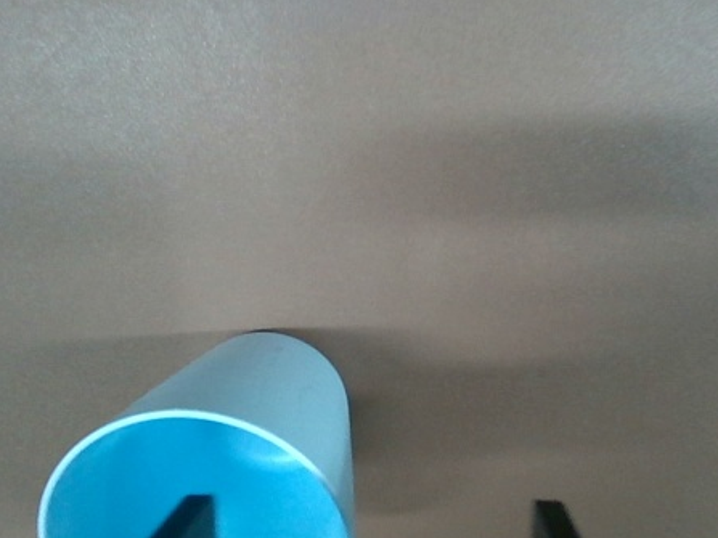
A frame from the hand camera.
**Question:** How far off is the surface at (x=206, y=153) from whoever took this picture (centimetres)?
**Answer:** 21 centimetres

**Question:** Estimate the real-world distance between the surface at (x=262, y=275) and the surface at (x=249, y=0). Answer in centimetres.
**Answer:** 9 centimetres

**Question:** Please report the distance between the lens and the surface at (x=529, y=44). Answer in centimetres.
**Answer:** 20 centimetres

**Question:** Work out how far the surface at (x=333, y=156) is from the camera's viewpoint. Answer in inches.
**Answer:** 8 inches

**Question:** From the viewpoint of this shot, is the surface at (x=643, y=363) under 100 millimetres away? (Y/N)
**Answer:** N

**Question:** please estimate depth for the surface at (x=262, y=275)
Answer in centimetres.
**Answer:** 22 centimetres

